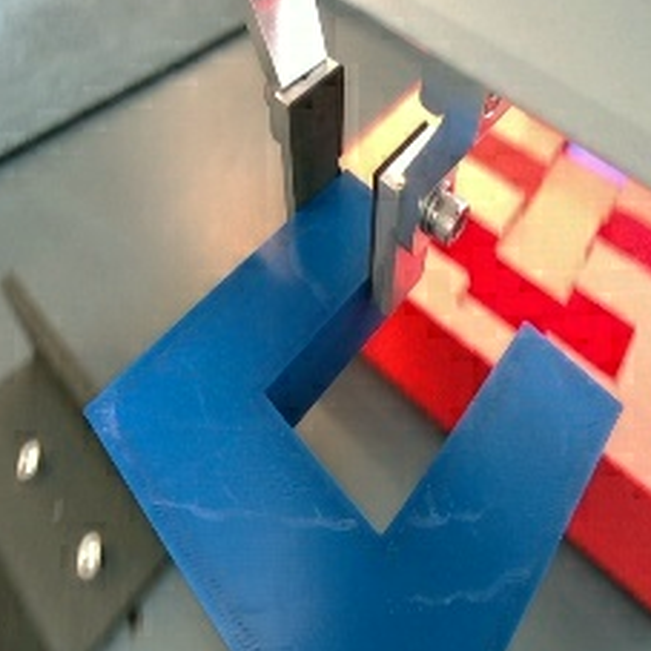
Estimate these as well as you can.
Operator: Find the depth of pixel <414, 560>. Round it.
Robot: ~10cm.
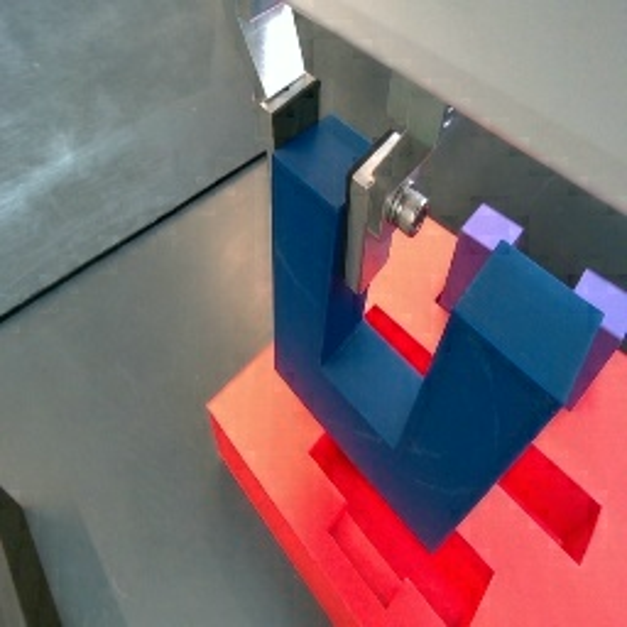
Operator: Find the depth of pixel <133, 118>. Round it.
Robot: ~41cm.
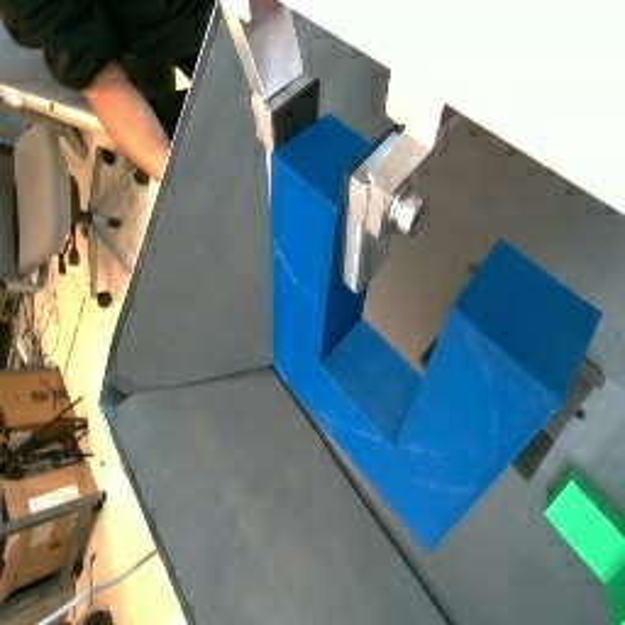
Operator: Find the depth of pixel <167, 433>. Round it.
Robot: ~49cm.
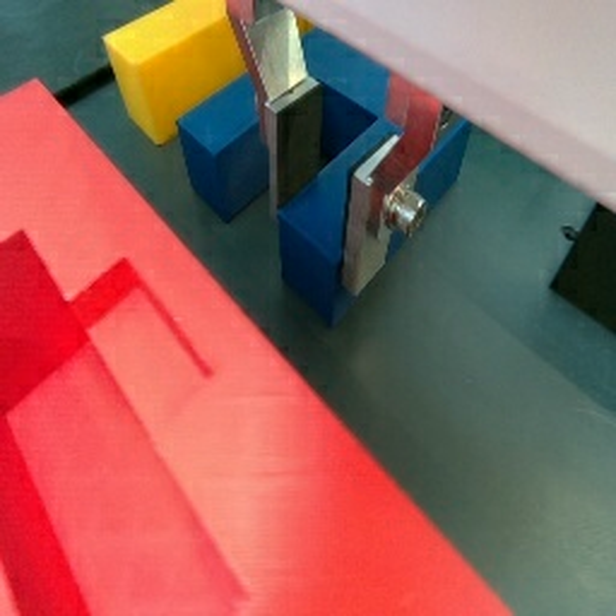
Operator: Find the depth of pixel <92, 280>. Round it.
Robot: ~10cm.
